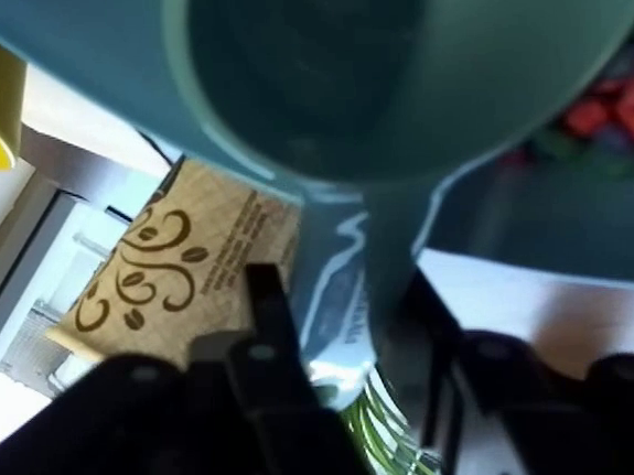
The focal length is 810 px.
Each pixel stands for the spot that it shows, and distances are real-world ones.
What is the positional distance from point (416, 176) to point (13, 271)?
166.9cm

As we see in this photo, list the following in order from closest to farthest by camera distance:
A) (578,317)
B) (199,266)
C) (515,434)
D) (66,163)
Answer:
(515,434), (199,266), (578,317), (66,163)

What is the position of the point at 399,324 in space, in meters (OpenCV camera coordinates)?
(0.015, 0.016, 0.155)

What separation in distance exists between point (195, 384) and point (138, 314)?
0.13 m

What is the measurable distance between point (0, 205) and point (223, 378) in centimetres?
164.7

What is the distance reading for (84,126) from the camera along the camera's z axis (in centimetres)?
45.2

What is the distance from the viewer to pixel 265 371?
0.12 meters

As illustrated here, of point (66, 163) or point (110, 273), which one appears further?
point (66, 163)

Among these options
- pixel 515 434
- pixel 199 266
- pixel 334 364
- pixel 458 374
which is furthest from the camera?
pixel 199 266

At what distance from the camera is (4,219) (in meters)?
1.66

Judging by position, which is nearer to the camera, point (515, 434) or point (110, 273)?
point (515, 434)

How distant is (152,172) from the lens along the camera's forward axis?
0.48 m

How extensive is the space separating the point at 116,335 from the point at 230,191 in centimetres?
6.1

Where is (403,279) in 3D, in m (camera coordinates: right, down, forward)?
(0.015, 0.007, 0.146)

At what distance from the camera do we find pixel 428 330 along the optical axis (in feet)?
0.47

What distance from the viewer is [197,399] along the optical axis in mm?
121

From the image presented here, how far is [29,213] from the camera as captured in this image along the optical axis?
167.9 centimetres

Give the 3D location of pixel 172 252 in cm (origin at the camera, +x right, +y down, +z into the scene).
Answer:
(-4.7, 0.5, 25.8)

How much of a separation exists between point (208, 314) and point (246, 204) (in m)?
0.04

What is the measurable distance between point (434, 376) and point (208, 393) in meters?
0.04

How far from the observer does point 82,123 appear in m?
0.45

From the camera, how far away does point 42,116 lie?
0.48 m

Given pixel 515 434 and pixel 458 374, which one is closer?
pixel 515 434
